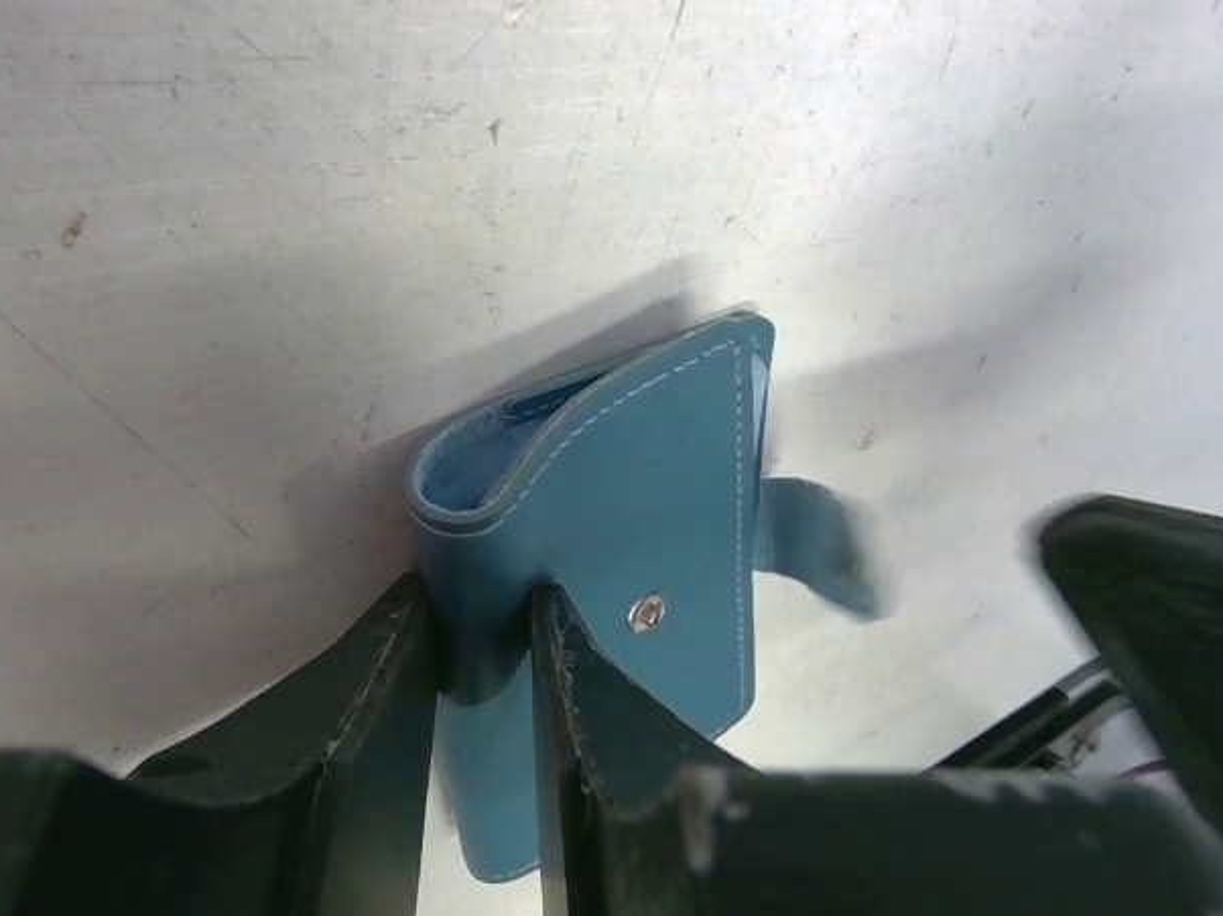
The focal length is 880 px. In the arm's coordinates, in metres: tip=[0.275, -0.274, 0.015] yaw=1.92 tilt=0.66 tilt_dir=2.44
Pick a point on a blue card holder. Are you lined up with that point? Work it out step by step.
Blue card holder: at (590, 488)
Going straight down, the gripper lands at: (455, 571)
Gap right in the picture ≈ 0.015 m
Gap up in the picture ≈ 0.022 m
Picture right, in the arm's axes = (cos(yaw), sin(yaw)) = (cos(1.92), sin(1.92)) = (-0.342, 0.940)
Picture up, in the arm's axes = (-sin(yaw), cos(yaw)) = (-0.940, -0.342)
Move = gap right · picture right + gap up · picture up = 0.015 · (-0.342, 0.940) + 0.022 · (-0.940, -0.342) = (-0.026, 0.007) m
Target = tip + move = (0.275, -0.274) + (-0.026, 0.007) = (0.249, -0.267) m
Distance to move = √((-0.026)² + 0.007²) = 0.027 m
Lined up (within 0.02 m)? 0.027 ≥ 0.02, so no
